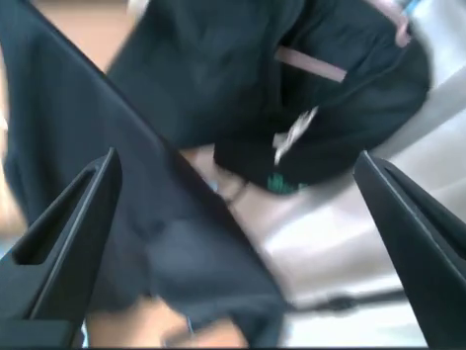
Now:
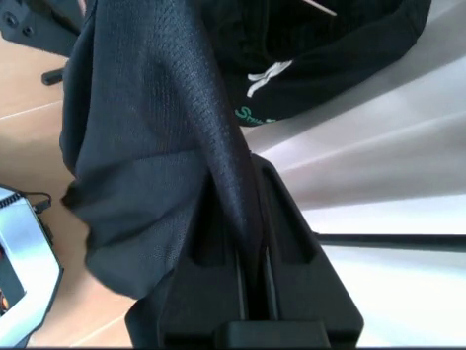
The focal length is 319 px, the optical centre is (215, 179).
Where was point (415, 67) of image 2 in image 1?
[429, 120]
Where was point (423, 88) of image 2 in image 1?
[442, 139]
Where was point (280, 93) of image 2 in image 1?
[303, 156]
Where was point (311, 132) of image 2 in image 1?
[340, 200]
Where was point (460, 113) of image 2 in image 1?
out of view
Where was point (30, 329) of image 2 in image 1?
out of view
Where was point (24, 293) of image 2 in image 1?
out of view
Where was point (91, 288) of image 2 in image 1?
out of view
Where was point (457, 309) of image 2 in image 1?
out of view
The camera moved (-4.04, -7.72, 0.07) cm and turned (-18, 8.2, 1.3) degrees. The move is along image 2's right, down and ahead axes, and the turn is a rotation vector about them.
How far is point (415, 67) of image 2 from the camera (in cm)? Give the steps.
Match in image 1: (429, 120)
Lens distortion: small
Corrected for the turn = (429, 120) rotated by (18, -8.2, -1.3) degrees = (385, 12)
Shift in y = 12 - 67 = -55 px
Pixels from centre = 12 - 179 = -167 px
Depth = (focal length × move down - pixels from centre × move ahead) / shift = (319 × (-7.72) - (-167) × 0.07) / (-55) = (-2462.68 - (-11.69)) / (-55) = -2450.99 / (-55) = 44.6 cm
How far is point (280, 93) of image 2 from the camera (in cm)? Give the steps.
Match in image 1: (303, 156)
Lens distortion: small
Corrected for the turn = (303, 156) rotated by (18, -8.2, -1.3) degrees = (258, 50)
Shift in y = 50 - 93 = -43 px
Pixels from centre = 50 - 179 = -129 px
Depth = (focal length × move down - pixels from centre × move ahead) / shift = (319 × (-7.72) - (-129) × 0.07) / (-43) = (-2462.68 - (-9.03)) / (-43) = -2453.65 / (-43) = 57.1 cm
